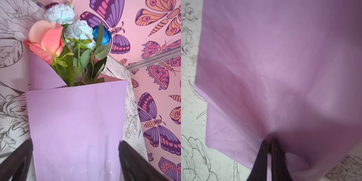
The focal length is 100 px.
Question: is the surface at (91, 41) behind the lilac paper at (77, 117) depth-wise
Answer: Yes

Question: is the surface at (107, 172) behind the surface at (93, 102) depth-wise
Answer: Yes

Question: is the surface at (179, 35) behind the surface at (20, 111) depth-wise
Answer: Yes

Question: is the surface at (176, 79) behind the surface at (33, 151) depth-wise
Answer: Yes

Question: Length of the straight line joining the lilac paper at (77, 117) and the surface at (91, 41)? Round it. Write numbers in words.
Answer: Six inches

